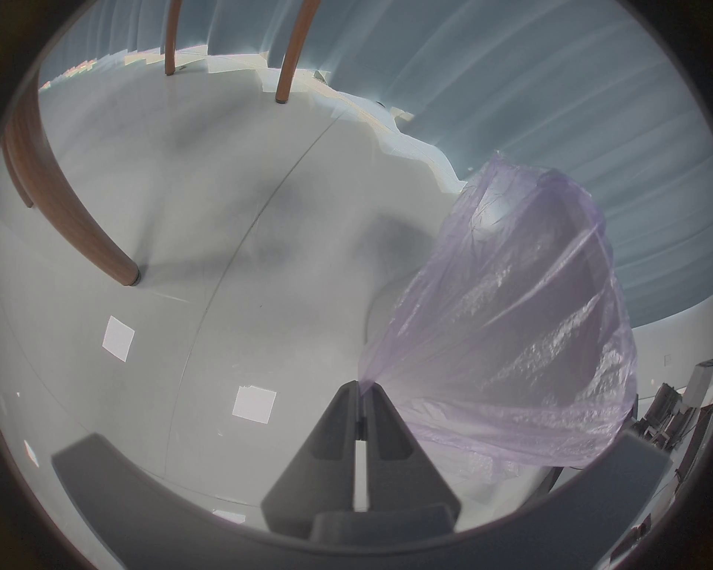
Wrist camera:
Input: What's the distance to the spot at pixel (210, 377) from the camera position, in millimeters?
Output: 156 millimeters
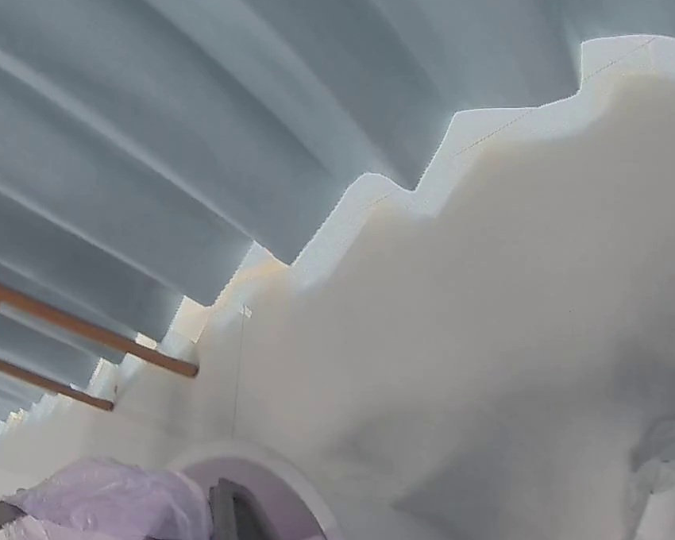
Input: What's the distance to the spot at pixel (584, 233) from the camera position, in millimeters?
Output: 415 millimeters
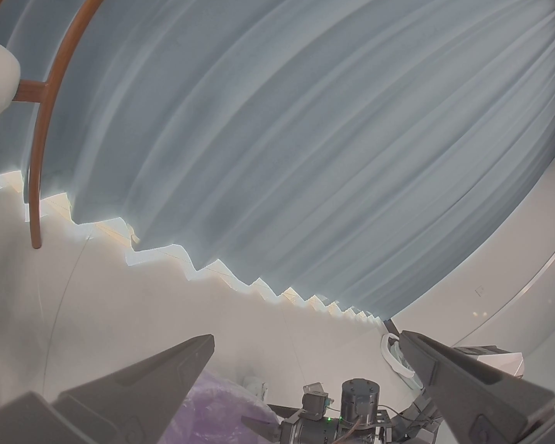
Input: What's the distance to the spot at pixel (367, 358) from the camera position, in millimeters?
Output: 1028 millimeters
